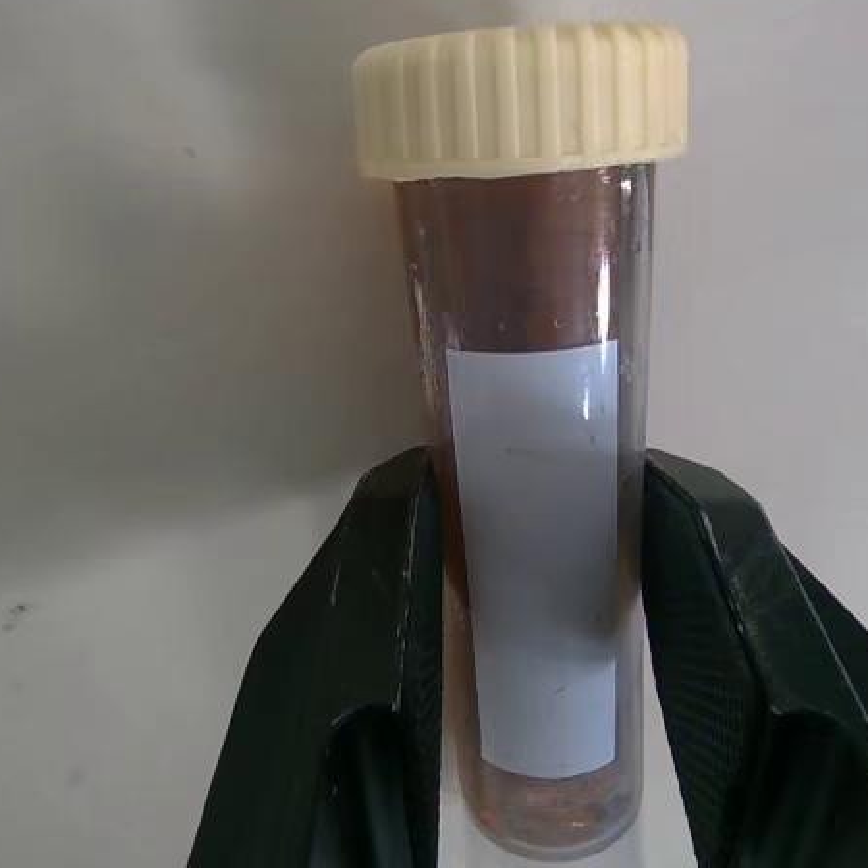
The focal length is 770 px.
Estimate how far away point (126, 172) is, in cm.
8.4
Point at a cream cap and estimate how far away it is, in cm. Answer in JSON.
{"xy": [488, 105], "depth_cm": 6.7}
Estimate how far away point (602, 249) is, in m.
0.074
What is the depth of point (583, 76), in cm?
6.7
